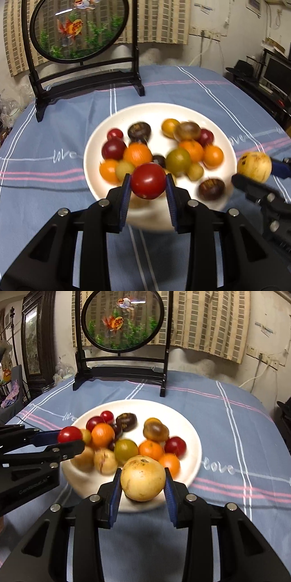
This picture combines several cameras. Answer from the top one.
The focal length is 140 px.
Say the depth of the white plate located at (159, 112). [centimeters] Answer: 29.9 centimeters
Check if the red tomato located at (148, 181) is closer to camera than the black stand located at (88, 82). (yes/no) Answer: yes
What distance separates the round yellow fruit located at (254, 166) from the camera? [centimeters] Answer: 9.4 centimeters
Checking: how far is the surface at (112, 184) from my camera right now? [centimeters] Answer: 19.5 centimeters
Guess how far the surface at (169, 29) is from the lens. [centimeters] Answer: 66.2 centimeters
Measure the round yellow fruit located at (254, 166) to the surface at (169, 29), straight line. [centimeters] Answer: 97.5 centimeters
